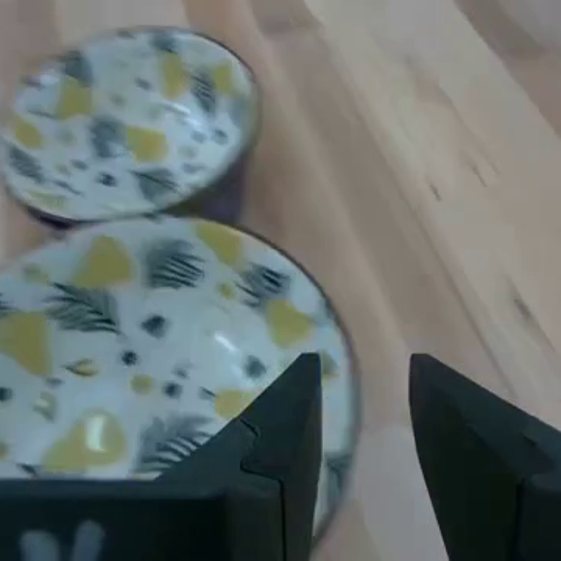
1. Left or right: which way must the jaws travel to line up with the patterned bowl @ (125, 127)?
left
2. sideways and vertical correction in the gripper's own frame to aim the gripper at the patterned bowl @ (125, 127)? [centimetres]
11.6 centimetres left / 3.9 centimetres up
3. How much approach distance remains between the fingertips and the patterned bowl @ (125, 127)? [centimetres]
19.3 centimetres
